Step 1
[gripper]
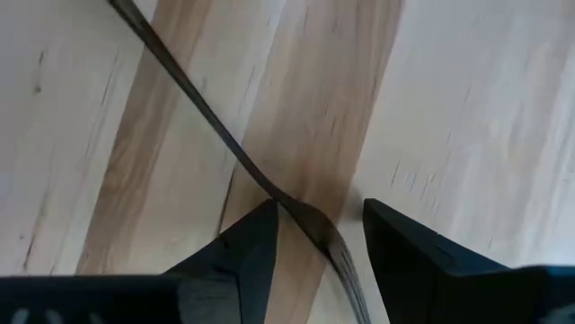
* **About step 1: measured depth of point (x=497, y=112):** 10.9cm
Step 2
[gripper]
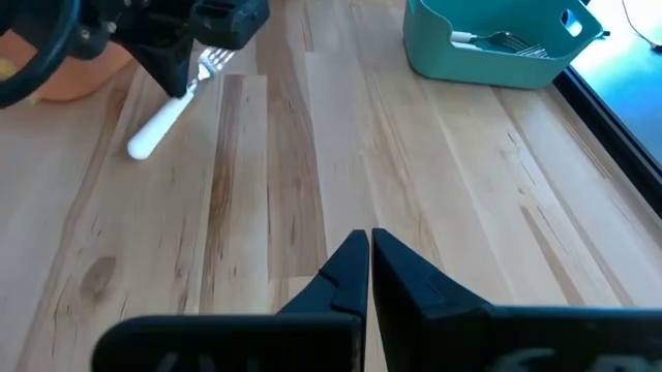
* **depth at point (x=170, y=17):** 22.8cm
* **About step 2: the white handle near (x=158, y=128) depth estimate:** 28.8cm
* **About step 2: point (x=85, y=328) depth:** 20.1cm
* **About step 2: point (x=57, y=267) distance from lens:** 22.0cm
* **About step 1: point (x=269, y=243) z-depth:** 8.5cm
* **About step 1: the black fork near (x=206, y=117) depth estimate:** 10.0cm
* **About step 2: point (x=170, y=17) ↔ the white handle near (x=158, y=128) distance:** 9.8cm
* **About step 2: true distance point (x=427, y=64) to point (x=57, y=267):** 38.3cm
